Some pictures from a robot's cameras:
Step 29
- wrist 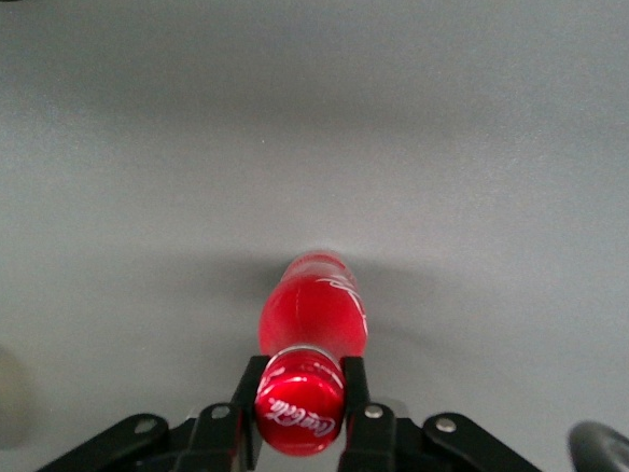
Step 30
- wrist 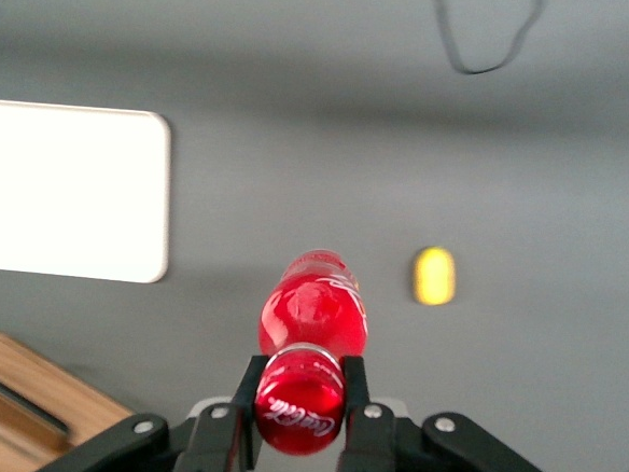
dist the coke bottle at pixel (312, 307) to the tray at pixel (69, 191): 63.0 cm
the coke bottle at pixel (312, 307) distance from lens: 16.4 cm
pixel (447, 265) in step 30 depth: 59.0 cm
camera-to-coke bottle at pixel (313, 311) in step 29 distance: 16.6 cm
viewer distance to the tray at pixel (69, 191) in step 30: 65.5 cm
